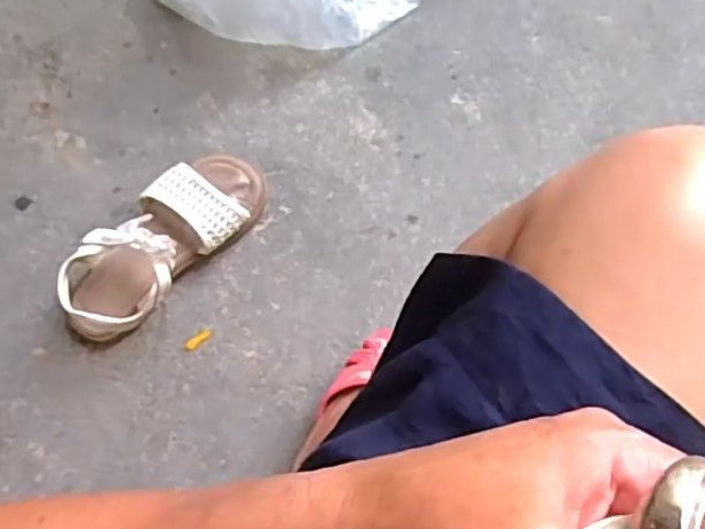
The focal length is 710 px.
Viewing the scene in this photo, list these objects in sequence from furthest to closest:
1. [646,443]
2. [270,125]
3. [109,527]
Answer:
[270,125] > [109,527] > [646,443]

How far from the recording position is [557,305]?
27.8 cm

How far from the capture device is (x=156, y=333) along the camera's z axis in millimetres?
708

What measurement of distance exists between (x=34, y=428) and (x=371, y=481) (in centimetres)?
61.2

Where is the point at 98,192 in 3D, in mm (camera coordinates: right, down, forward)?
(-263, -73, 744)

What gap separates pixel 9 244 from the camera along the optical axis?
734mm

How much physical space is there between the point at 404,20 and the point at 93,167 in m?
0.368

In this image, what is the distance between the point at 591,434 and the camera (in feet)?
0.589

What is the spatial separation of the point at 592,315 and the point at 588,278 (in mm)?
15

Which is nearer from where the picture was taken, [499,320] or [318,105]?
[499,320]

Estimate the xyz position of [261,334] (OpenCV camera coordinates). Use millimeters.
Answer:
(-90, 71, 700)

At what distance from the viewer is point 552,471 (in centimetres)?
17.2

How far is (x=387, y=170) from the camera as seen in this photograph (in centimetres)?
74.4

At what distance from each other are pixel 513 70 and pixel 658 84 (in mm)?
155

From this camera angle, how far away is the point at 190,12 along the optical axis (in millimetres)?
764

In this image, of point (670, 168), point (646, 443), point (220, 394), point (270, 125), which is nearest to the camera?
point (646, 443)

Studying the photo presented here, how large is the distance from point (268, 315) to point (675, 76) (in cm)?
49.5

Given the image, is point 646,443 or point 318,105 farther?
point 318,105

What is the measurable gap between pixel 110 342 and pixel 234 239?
0.524 feet

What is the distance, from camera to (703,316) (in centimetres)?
26.5

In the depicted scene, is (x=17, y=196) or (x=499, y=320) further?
(x=17, y=196)

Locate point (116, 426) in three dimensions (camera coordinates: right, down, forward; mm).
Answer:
(-231, 160, 687)

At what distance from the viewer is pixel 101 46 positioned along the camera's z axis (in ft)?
2.599
